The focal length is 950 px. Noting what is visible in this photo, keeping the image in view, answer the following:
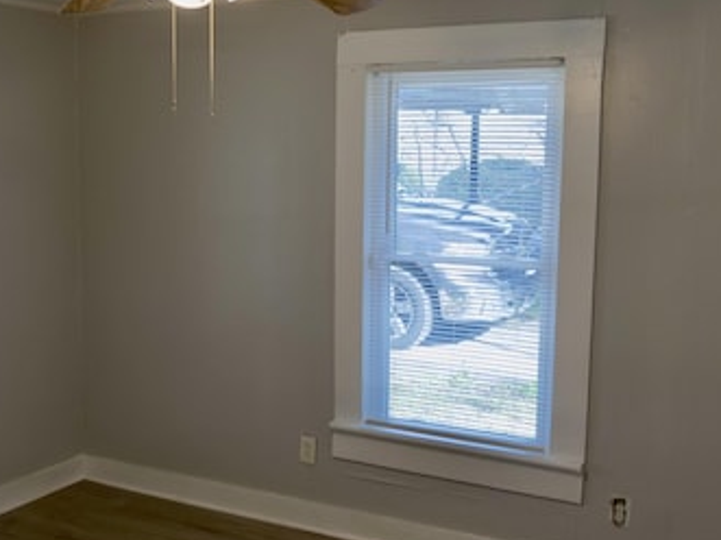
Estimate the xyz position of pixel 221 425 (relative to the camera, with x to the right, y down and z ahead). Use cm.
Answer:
(-64, 71, 427)

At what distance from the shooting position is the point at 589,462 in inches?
140

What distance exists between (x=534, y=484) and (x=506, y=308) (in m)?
0.67

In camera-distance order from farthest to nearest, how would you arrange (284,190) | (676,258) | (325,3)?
(284,190)
(676,258)
(325,3)

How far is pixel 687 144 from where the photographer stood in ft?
10.9

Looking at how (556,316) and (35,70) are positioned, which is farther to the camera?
(35,70)

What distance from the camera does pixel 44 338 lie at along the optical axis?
4.35 meters

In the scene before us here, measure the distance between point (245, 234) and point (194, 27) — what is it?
936 mm

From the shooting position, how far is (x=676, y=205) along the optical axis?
336 cm

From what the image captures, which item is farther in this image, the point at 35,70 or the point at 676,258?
the point at 35,70

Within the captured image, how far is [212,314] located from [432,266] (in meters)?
1.08

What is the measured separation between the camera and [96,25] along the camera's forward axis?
4357 millimetres

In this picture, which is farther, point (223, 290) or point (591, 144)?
point (223, 290)

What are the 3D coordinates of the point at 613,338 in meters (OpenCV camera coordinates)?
(0.90, 0.25, 3.48)

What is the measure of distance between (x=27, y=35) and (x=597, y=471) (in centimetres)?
300

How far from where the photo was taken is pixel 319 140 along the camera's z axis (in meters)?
3.91

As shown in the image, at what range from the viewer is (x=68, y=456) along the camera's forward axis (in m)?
4.54

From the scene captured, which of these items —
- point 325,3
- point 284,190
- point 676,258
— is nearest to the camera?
point 325,3

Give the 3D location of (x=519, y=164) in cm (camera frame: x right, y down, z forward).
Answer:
(58, -39, 356)

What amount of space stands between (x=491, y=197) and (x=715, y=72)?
0.86m

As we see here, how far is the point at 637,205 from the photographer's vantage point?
11.2ft

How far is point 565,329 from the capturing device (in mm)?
3526

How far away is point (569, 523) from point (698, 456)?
537 mm
